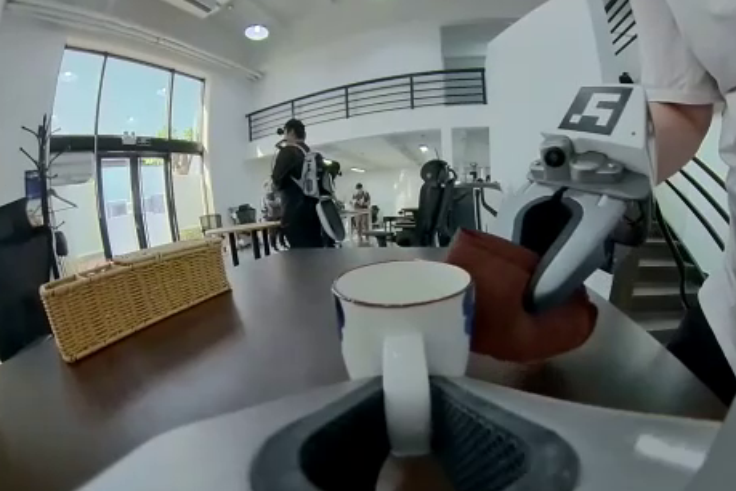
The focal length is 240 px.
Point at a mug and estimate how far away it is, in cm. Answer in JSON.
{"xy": [404, 313], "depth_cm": 10.8}
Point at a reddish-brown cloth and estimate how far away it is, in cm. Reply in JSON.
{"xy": [507, 332], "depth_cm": 14.1}
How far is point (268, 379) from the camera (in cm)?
17.7
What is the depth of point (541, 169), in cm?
18.8
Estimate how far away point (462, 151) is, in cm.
440.9
